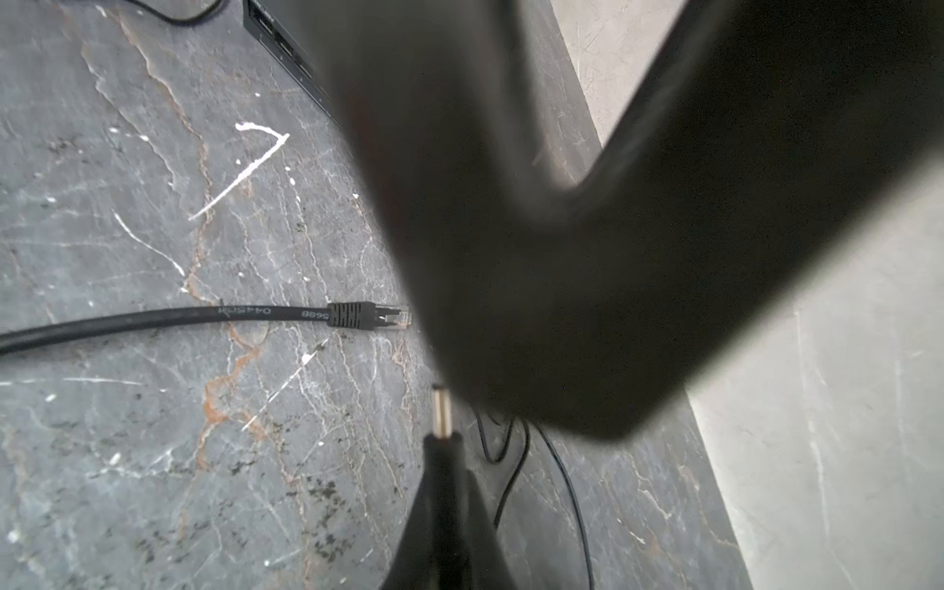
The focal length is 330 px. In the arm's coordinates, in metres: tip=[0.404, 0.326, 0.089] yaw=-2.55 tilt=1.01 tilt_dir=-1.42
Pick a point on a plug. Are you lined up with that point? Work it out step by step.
Plug: at (441, 413)
Where the gripper would land if lowered straight down: (354, 470)
Gap right in the image ≈ -0.024 m, after correcting for the viewing angle (in raw pixels, the point is right of the landing spot)
Gap up in the image ≈ 0.015 m
Image right, in the arm's axes = (cos(yaw), sin(yaw)) = (cos(-2.55), sin(-2.55)) = (-0.830, -0.558)
Image up, in the arm's axes = (-sin(yaw), cos(yaw)) = (0.558, -0.830)
Move = gap right · image right + gap up · image up = -0.024 · (-0.830, -0.558) + 0.015 · (0.558, -0.830) = (0.028, 0.001) m
Target = tip + move = (0.404, 0.326) + (0.028, 0.001) = (0.432, 0.327) m
Distance to move = √(0.028² + 0.001²) = 0.028 m
Lined up (within 0.02 m)? 0.028 ≥ 0.02, so no
